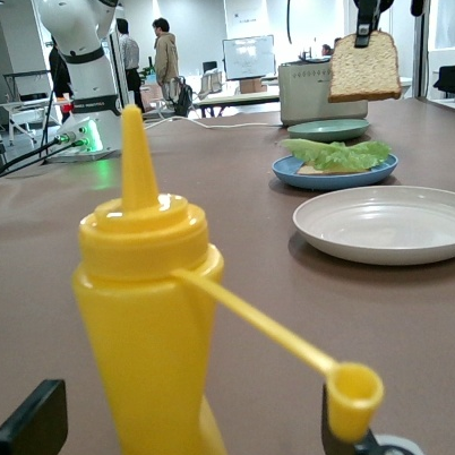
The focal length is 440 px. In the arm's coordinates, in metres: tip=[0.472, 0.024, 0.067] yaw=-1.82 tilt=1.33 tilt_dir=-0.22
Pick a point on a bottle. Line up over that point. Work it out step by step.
Bottle: at (149, 322)
Where the gripper would land: (202, 412)
Gap right in the picture ≈ -0.007 m
Gap up in the picture ≈ -0.022 m, after correcting for the viewing angle (in raw pixels, the point is above the landing spot)
Picture right, in the arm's axes = (cos(yaw), sin(yaw)) = (cos(-1.82), sin(-1.82)) = (-0.247, -0.969)
Picture up, in the arm's axes = (-sin(yaw), cos(yaw)) = (0.969, -0.247)
Move = gap right · picture right + gap up · picture up = -0.007 · (-0.247, -0.969) + (-0.022) · (0.969, -0.247) = (-0.020, 0.012) m
New position = tip + move = (0.472, 0.024) + (-0.020, 0.012) = (0.452, 0.036) m
Distance to move = √((-0.020)² + 0.012²) = 0.023 m
Lined up before the move (within 0.02 m)? 0.023 ≥ 0.02, so no
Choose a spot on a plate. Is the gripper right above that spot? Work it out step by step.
Plate: at (376, 224)
Where the gripper would land: (202, 412)
Gap right in the picture ≈ 0.173 m
Gap up in the picture ≈ 0.323 m
Picture right, in the arm's axes = (cos(yaw), sin(yaw)) = (cos(-1.82), sin(-1.82)) = (-0.247, -0.969)
Picture up, in the arm's axes = (-sin(yaw), cos(yaw)) = (0.969, -0.247)
Move = gap right · picture right + gap up · picture up = 0.173 · (-0.247, -0.969) + 0.323 · (0.969, -0.247) = (0.270, -0.247) m
New position = tip + move = (0.472, 0.024) + (0.270, -0.247) = (0.742, -0.223) m
Distance to move = √(0.270² + (-0.247)²) = 0.366 m
Lined up (within 0.02 m)? 0.366 ≥ 0.02, so no
